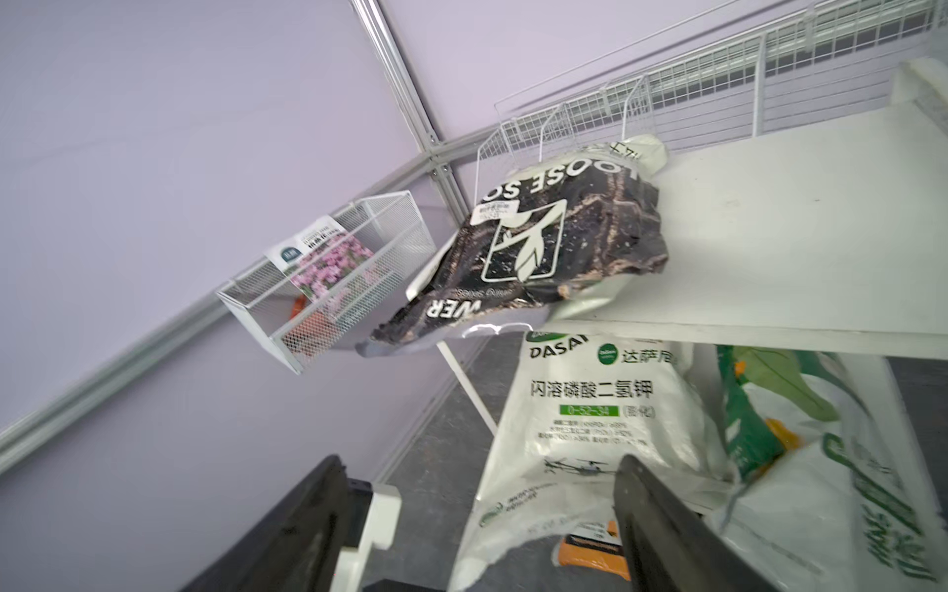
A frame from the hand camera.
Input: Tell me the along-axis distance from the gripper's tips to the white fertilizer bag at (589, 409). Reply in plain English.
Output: The approach depth from the fingertips to the white fertilizer bag at (589, 409) is about 0.148 m.
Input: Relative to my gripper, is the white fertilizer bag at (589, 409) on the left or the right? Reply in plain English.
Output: With respect to the fingers, the white fertilizer bag at (589, 409) is located on the right.
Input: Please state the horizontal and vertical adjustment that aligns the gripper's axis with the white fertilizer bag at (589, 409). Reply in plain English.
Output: The sideways and vertical offset from the gripper's axis to the white fertilizer bag at (589, 409) is 0.095 m right and 0.124 m down.
